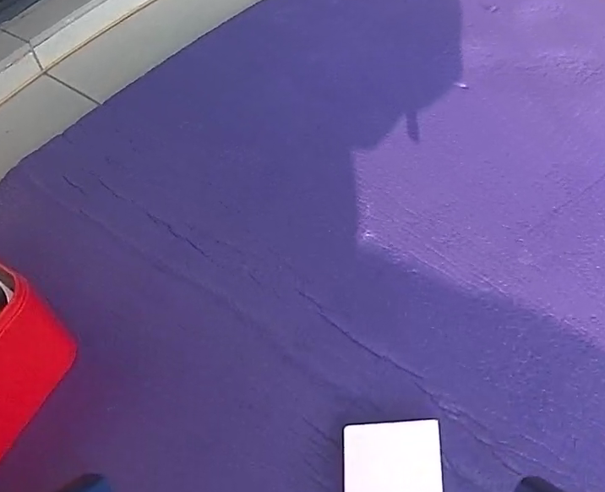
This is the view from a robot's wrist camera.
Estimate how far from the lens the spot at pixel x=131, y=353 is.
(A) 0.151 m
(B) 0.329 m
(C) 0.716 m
(B) 0.329 m
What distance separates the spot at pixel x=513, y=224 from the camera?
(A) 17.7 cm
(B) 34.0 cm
(B) 34.0 cm
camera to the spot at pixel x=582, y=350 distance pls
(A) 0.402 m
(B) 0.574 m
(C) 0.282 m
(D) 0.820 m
(C) 0.282 m
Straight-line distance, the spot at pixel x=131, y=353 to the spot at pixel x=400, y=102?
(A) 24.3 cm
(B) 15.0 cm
(A) 24.3 cm
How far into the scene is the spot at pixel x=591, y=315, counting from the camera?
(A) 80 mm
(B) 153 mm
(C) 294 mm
(C) 294 mm
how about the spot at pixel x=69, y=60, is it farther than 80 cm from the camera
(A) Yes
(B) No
(B) No
